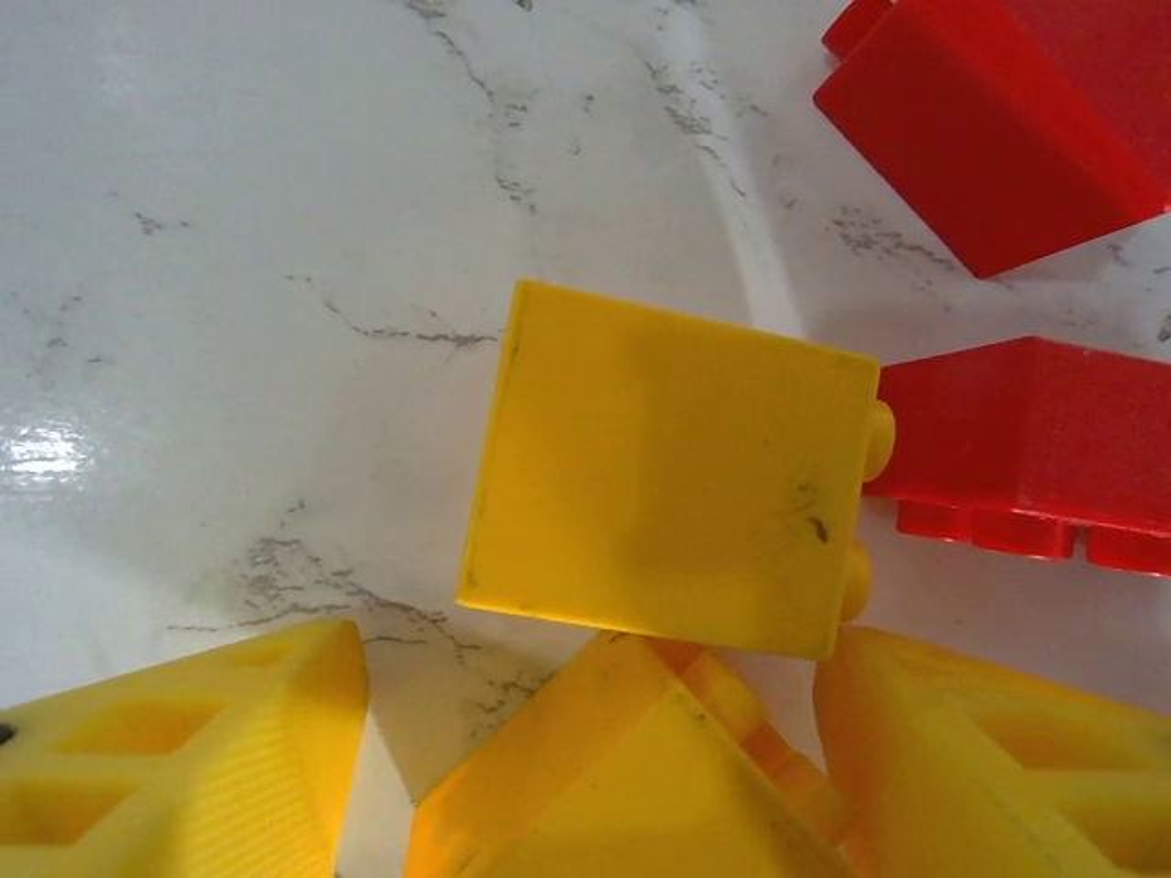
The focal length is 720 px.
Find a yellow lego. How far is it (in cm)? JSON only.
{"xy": [677, 465], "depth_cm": 7.0}
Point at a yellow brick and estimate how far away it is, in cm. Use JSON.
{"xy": [644, 767], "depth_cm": 7.1}
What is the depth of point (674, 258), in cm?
10.3
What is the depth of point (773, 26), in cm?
10.6
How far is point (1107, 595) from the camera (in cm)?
11.1
